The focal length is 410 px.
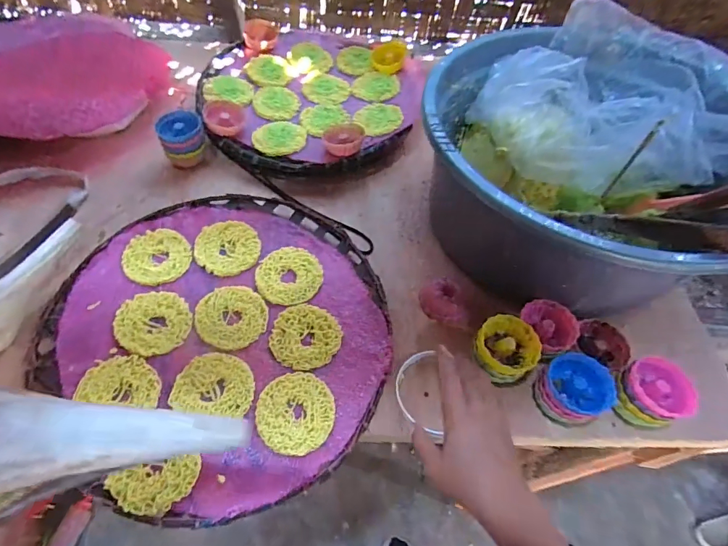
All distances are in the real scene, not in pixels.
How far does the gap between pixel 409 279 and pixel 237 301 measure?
0.723 feet

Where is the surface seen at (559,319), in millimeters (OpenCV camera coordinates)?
(219, 53, 479)

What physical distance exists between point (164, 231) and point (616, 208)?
585 mm

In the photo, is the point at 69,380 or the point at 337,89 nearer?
the point at 69,380

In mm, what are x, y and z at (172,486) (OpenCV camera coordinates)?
(-174, 193, 358)

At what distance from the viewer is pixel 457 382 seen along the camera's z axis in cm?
40.6

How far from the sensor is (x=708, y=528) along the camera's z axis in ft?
3.999

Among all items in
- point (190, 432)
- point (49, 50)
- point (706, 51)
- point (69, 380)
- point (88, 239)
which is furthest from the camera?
point (49, 50)

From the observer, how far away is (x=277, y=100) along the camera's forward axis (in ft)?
2.133

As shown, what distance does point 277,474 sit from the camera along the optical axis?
1.258 feet

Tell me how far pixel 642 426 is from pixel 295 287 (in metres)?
0.396

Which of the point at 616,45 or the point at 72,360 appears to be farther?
the point at 616,45

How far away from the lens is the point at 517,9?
3.009 feet

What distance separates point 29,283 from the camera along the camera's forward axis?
0.409 m

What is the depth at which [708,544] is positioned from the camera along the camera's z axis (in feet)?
3.935

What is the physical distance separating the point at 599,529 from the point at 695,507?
32.7cm

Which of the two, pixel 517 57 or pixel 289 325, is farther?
pixel 517 57

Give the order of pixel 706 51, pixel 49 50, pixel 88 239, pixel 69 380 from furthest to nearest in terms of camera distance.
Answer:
pixel 49 50, pixel 706 51, pixel 88 239, pixel 69 380

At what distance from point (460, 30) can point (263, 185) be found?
659mm

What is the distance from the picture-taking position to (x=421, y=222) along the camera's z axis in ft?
1.975

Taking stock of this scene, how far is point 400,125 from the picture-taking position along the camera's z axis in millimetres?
623

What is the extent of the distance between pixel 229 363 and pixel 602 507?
4.165ft

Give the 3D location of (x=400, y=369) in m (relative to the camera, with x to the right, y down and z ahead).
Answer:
(0.039, 0.107, 0.457)
